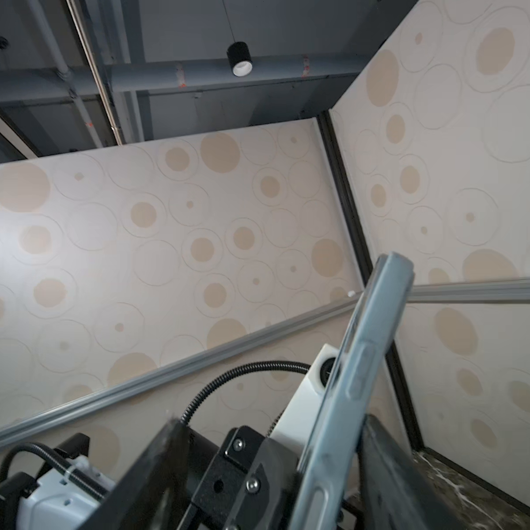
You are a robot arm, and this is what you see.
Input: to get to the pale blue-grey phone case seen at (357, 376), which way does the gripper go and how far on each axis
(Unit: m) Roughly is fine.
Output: 0.03 m right, then 0.02 m up, then 0.01 m forward
